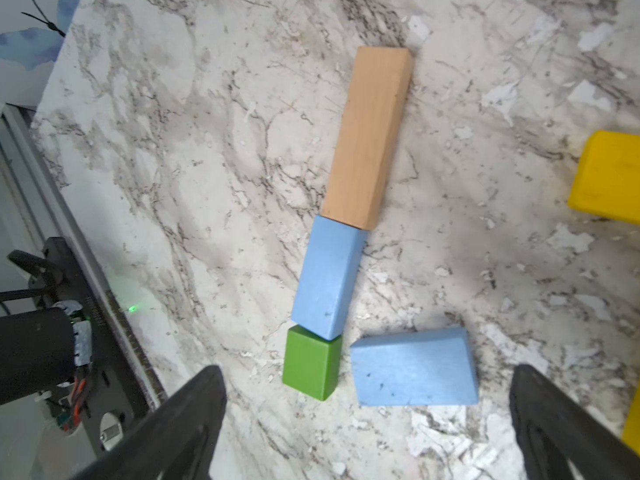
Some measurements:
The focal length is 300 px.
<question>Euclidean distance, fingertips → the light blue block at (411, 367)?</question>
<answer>Looks like 0.058 m.</answer>
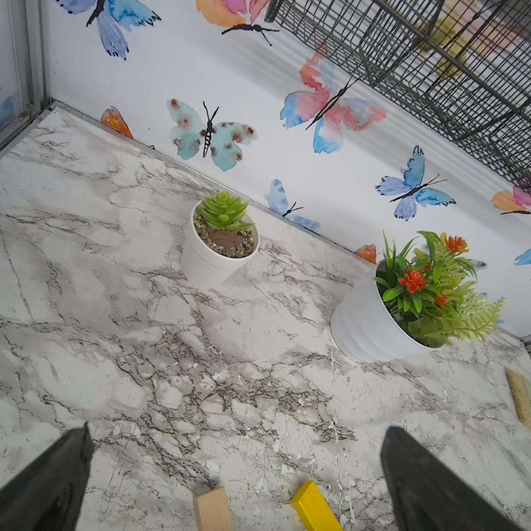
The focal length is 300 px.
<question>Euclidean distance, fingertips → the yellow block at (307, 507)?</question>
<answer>Looks like 0.297 m.</answer>
